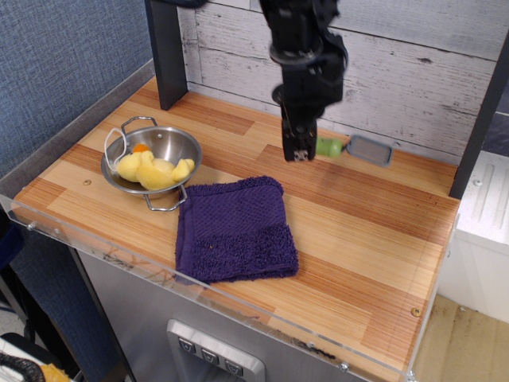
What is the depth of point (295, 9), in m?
0.329
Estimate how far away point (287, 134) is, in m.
0.394
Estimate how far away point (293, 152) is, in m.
0.425
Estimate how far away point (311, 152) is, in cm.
42.5
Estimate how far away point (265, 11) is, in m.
0.344
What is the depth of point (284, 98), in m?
0.386
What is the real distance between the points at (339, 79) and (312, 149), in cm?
7.0
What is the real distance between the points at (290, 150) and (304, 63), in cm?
8.4
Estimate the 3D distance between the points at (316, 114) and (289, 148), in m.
0.044
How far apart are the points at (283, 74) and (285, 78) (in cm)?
0.4
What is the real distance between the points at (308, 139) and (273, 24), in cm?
10.0
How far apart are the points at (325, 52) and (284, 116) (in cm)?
9.5
